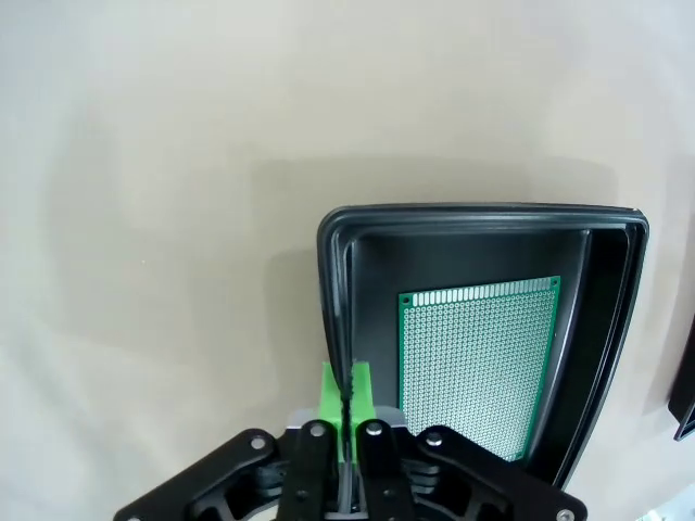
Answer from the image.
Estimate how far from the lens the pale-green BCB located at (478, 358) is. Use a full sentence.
From the lens, the pale-green BCB located at (478, 358) is about 6.3 inches away.
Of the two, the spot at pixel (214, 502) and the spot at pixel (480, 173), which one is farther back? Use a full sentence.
For the spot at pixel (214, 502) versus the spot at pixel (480, 173), the deeper object is the spot at pixel (480, 173).
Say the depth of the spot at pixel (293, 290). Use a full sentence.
Along the camera's viewing axis, the spot at pixel (293, 290) is 6.1 inches out.
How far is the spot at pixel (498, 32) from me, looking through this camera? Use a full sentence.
Seen from the camera, the spot at pixel (498, 32) lies at a depth of 5.1 inches.
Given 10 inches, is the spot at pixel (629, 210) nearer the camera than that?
yes
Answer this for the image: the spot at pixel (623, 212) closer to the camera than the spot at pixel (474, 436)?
yes
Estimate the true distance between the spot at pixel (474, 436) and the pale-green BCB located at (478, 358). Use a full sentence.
The real-world distance between the spot at pixel (474, 436) and the pale-green BCB located at (478, 358) is approximately 2.0 inches.
